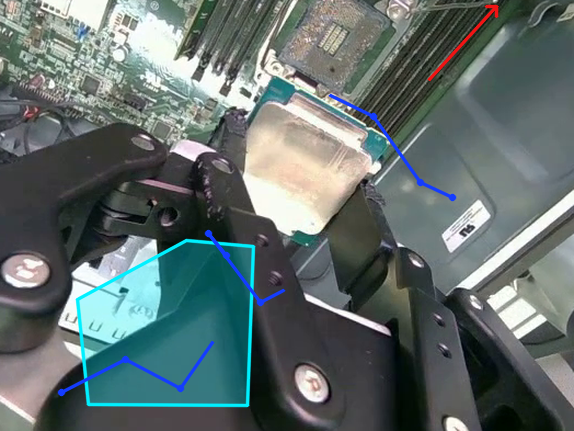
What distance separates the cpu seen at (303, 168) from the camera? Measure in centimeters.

approx. 14.4 cm

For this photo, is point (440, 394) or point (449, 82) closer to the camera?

point (440, 394)

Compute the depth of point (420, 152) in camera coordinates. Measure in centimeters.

approx. 31.3 cm

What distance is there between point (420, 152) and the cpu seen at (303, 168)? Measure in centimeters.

approx. 19.4 cm

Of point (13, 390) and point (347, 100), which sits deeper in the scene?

point (347, 100)

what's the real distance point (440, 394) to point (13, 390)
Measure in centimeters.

approx. 6.5 cm

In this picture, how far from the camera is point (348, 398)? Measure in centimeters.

approx. 7.3 cm

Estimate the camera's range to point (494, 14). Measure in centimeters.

approx. 27.6 cm

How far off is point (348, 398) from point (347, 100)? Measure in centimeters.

approx. 26.4 cm

